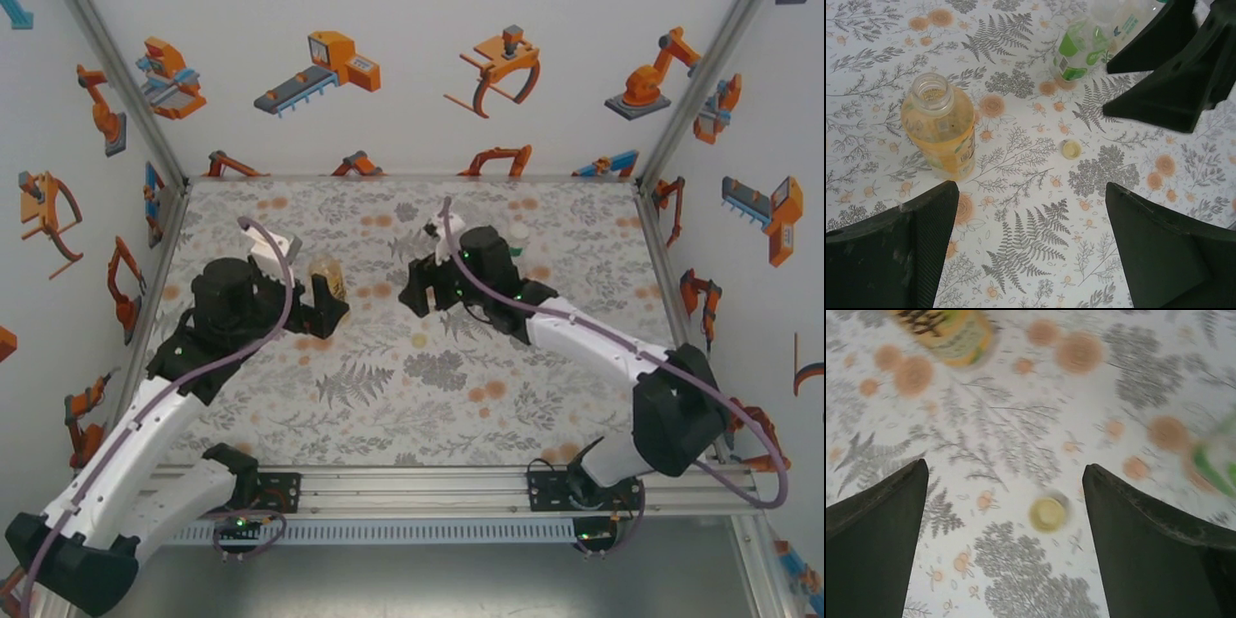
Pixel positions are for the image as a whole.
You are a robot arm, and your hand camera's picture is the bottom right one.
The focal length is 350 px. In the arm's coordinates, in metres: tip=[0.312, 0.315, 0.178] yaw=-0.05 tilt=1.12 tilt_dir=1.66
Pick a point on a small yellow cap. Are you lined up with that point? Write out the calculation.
Small yellow cap: pixel (1048, 512)
Spot straight below the gripper: (1058, 490)
Error right in the image ≈ -0.009 m
Error up in the image ≈ -0.018 m
Image right, in the arm's axes = (cos(yaw), sin(yaw)) = (cos(-0.05), sin(-0.05)) = (0.999, -0.050)
Image up, in the arm's axes = (-sin(yaw), cos(yaw)) = (0.050, 0.999)
Move = error right * image right + error up * image up = -0.009 * (0.999, -0.050) + (-0.018) * (0.050, 0.999) = (-0.010, -0.018) m
Target = tip + move = (0.312, 0.315) + (-0.010, -0.018) = (0.302, 0.297) m
Length of the move = sqrt((-0.010)^2 + (-0.018)^2) = 0.021 m
Lined up (within 0.02 m)? 0.021 >= 0.02, so no
